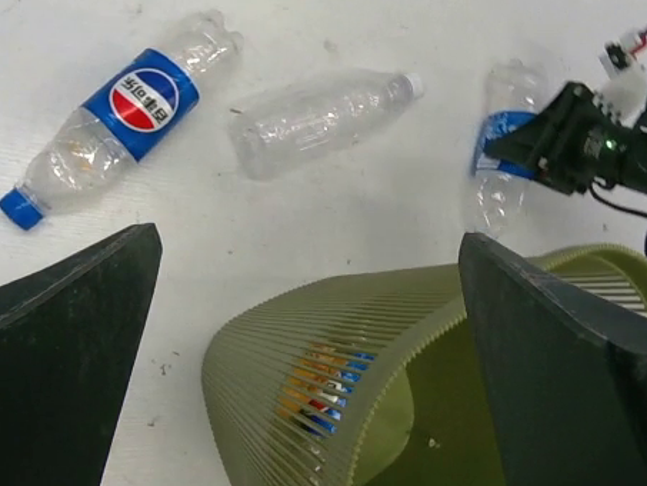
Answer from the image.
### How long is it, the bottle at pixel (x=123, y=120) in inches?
8.9 inches

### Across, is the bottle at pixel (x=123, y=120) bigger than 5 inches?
Nope

